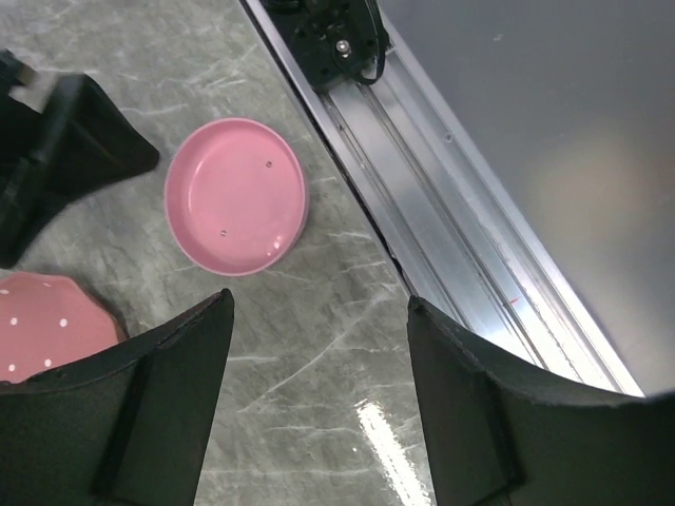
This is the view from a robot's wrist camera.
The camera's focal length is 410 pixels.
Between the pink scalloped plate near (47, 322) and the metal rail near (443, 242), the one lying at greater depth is the pink scalloped plate.
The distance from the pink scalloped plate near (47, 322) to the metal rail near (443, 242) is 32.2 cm.
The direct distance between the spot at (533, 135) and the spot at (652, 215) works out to 9.1 cm.
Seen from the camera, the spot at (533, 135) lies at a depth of 28.4 cm.
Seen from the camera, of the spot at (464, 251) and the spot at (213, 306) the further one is the spot at (464, 251).
